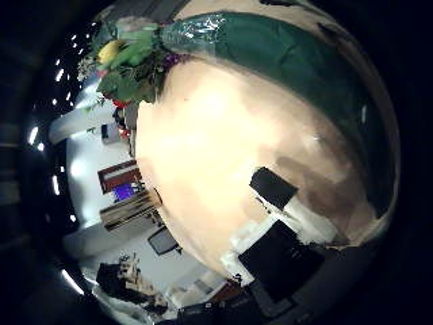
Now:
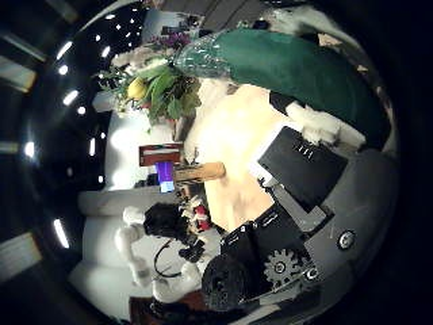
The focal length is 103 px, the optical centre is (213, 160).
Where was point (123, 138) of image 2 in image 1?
[82, 165]
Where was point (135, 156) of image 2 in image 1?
[97, 183]
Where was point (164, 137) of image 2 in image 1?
[120, 155]
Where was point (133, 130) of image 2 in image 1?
[89, 154]
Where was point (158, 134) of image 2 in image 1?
[115, 154]
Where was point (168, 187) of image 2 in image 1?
hidden
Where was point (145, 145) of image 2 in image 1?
[103, 169]
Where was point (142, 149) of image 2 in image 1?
[102, 174]
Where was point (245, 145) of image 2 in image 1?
[160, 168]
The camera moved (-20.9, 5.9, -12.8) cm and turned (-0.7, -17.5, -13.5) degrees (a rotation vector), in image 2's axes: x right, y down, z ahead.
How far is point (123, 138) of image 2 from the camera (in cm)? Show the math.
Match in image 1: (82, 165)
Lens distortion: too large to triangulate
Depth by eye ≈ 337.8 cm
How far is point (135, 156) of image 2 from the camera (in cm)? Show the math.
Match in image 1: (97, 183)
Lens distortion: too large to triangulate
Depth by eye ≈ 352.8 cm
